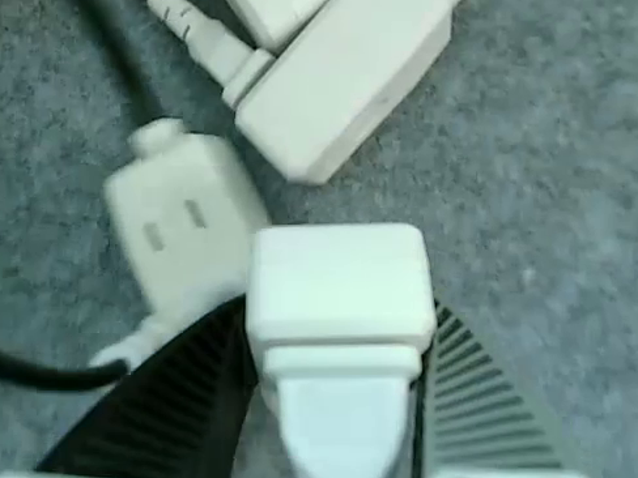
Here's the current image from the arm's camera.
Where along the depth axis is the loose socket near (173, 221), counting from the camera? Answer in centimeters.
13.5

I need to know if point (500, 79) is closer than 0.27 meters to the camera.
Yes

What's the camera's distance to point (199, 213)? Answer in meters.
0.134

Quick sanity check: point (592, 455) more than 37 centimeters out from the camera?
No

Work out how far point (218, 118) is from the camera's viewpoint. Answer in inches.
6.2

